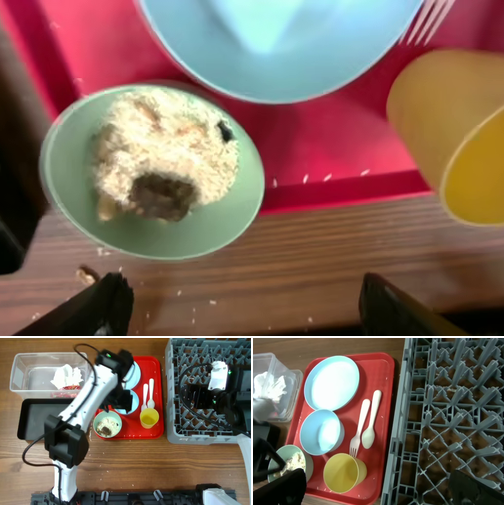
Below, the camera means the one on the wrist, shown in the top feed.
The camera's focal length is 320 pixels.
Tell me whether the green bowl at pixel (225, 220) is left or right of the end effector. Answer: Left
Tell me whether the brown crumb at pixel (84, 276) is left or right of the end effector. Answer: Left
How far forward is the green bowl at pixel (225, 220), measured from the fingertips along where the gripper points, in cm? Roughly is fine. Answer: 10 centimeters
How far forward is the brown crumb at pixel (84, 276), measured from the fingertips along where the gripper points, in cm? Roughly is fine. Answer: 14 centimeters
